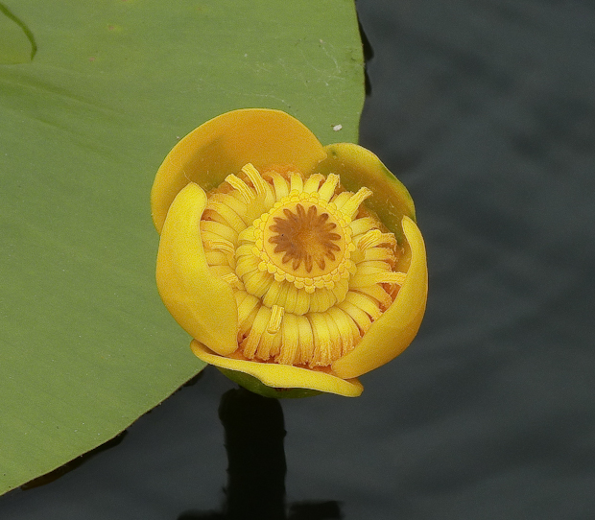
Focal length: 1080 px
The flower center seen at (298, 264) is approximately 3.3 centimeters in width.
In reality, the yellow flower seen at (286, 255) is 4.8 centimeters wide.
The yellow flower seen at (286, 255) lies at a distance from the yellow petal seen at (233, 153) of about 2.3 centimeters.
